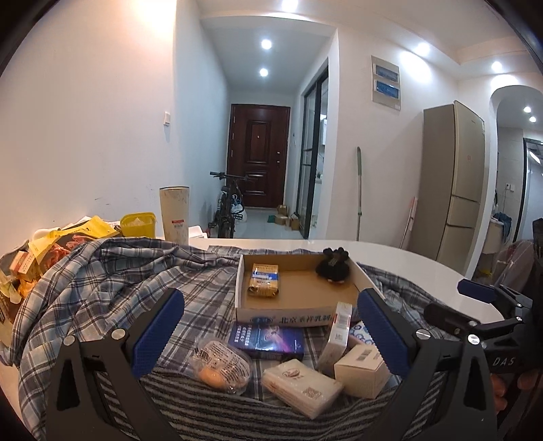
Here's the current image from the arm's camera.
Question: What's the depth of the surface at (x=292, y=101) in this frame (meters)? Roughly is fine. Use a full sentence.
Answer: The distance from the camera to the surface at (x=292, y=101) is 3.7 m.

Question: how far apart the dark blue box seen at (x=266, y=339) and the surface at (x=253, y=150)
(in meters) Roughly is fine. Use a full sentence.
Answer: A straight line from the dark blue box seen at (x=266, y=339) to the surface at (x=253, y=150) would be 4.2 m long.

Question: Where along the depth axis is the surface at (x=241, y=52), counting from the camera (meters)? Roughly is fine. Use a full sentence.
Answer: The estimated depth of the surface at (x=241, y=52) from the camera is 1.9 m.

Question: how far is it the surface at (x=380, y=74) to the tissue pack seen at (x=302, y=382)
(in meters) Roughly is fine. Use a full sentence.
Answer: Measured point to point, the surface at (x=380, y=74) and the tissue pack seen at (x=302, y=382) are 2.1 m apart.

Question: Which one is less deep in the scene, the surface at (x=380, y=74) or the tissue pack seen at (x=302, y=382)? Use a full sentence.
Answer: When the surface at (x=380, y=74) and the tissue pack seen at (x=302, y=382) are compared by distance to the camera, the closer is the tissue pack seen at (x=302, y=382).

Question: What's the range from the camera to the surface at (x=182, y=72) (meters)? Roughly is fine. Use a full sentence.
Answer: Along the camera's viewing axis, the surface at (x=182, y=72) is 1.2 m out.

Question: Looking at this photo, what's the depth of the surface at (x=253, y=150) (meters)? Roughly is fine. Use a full sentence.
Answer: Measured from the camera, the surface at (x=253, y=150) is 4.0 m away.

Question: Looking at this photo, would you say the dark blue box seen at (x=266, y=339) is nearer to the camera than the surface at (x=416, y=172)? Answer yes or no.
Answer: yes

